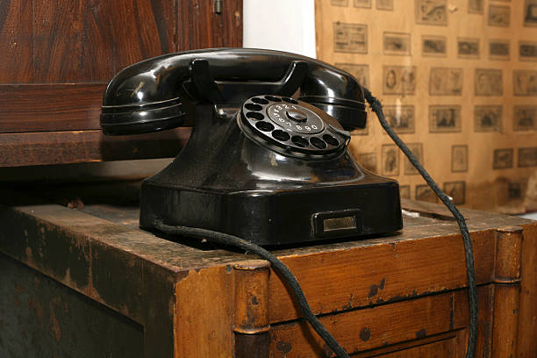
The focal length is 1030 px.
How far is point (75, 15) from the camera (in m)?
1.032
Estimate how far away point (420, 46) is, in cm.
130.8
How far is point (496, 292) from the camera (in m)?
0.924
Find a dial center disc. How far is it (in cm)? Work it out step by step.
Location: (296, 118)
Endpoints: (267, 110), (324, 127)
Span in pixels = √((324 - 267)² + (127 - 110)²) = 59 px
True span ≈ 5.2 cm
Distance = focal length · true span / span in pixels = 1030 · 5.2 / 59 = 90.8 cm
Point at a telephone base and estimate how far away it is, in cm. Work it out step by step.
Location: (279, 211)
Endpoints: (142, 211), (400, 211)
Span in pixels = 400 - 142 = 258 px
True span ≈ 21.0 cm
Distance = focal length · true span / span in pixels = 1030 · 21.0 / 258 = 83.8 cm
